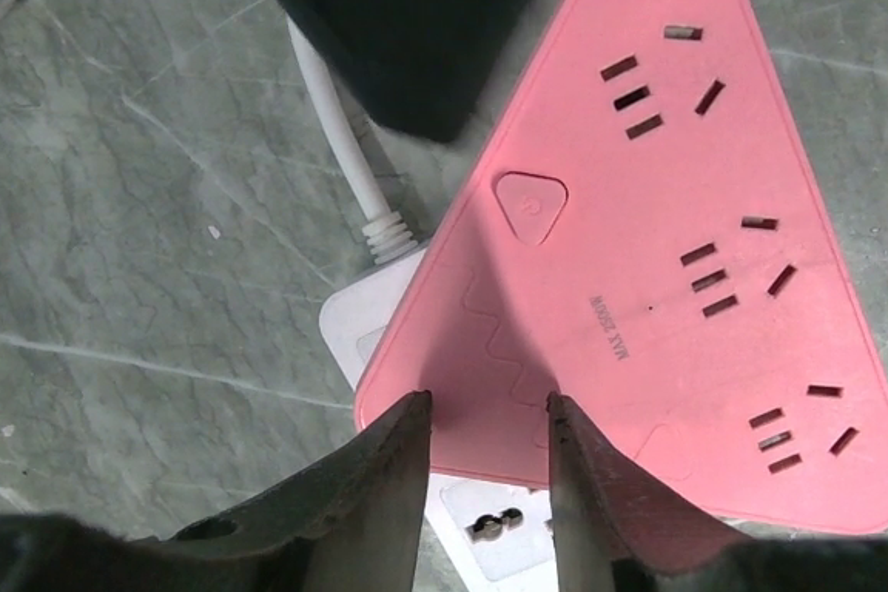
Tell me the gap between the fingertips and the white power strip.

about 2.2 in

How far is the pink triangular socket block at pixel (632, 284) from the end of the gripper fingers?

about 1.6 in

